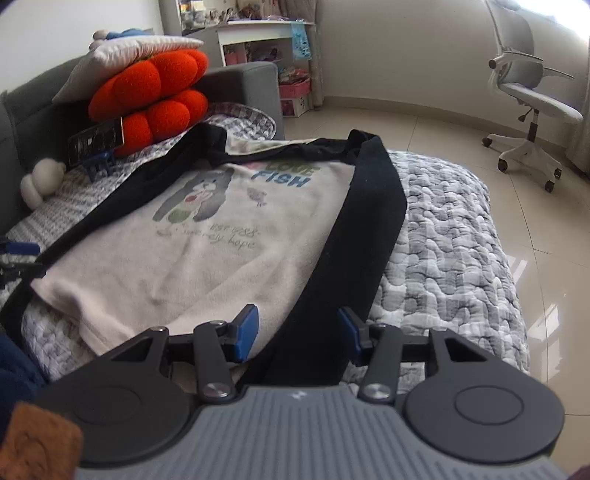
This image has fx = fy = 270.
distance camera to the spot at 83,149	48 cm
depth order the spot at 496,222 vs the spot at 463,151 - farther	The spot at 463,151
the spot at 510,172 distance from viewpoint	111 cm
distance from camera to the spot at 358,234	21 cm
